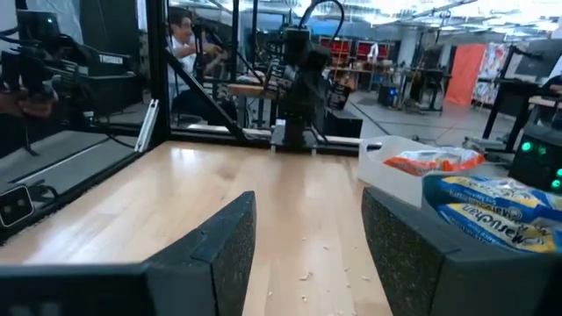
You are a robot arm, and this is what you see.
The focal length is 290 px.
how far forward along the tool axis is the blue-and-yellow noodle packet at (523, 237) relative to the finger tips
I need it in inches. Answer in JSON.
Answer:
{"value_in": 6.7}
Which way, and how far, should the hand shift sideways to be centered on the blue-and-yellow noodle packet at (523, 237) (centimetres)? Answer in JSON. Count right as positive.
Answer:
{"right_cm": 26.1}
